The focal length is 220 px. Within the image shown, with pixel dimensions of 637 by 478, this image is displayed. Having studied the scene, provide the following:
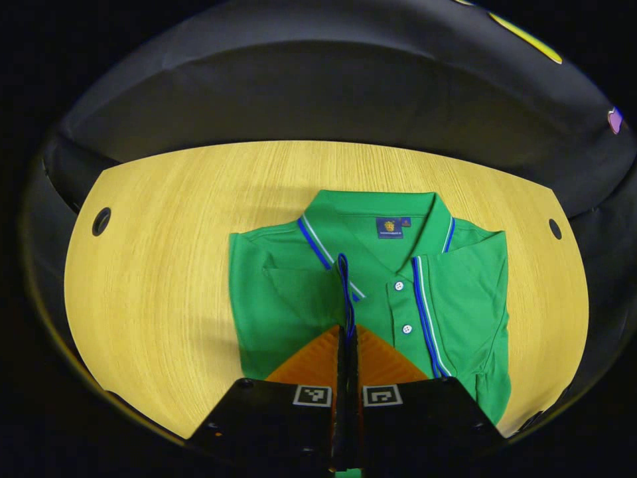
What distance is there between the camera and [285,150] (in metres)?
0.265

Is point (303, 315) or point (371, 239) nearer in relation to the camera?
point (303, 315)

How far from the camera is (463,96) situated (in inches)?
6.24

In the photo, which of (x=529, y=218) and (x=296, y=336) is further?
(x=529, y=218)

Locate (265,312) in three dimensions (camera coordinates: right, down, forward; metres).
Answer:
(-0.048, 0.071, 0.170)

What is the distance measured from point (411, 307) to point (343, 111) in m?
0.263

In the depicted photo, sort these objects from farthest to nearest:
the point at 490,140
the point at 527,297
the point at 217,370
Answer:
the point at 490,140
the point at 527,297
the point at 217,370

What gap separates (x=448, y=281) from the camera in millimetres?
177

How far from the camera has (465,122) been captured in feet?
0.657

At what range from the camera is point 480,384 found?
0.119 meters

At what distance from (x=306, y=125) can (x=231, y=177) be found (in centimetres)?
12.2

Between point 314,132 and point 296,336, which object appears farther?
point 314,132

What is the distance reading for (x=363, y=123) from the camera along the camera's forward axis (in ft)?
0.775

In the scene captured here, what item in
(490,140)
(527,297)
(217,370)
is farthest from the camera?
(490,140)

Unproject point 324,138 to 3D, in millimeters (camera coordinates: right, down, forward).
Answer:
(4, -159, 267)

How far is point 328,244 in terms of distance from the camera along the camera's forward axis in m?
0.195

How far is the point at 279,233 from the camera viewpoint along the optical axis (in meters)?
0.206

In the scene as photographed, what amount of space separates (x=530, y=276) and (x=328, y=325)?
292 millimetres

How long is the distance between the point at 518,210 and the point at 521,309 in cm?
19.8

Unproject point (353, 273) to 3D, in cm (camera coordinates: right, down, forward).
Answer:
(3.1, 3.5, 18.5)

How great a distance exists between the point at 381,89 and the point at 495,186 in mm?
260

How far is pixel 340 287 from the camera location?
0.175m

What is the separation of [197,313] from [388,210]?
0.751ft
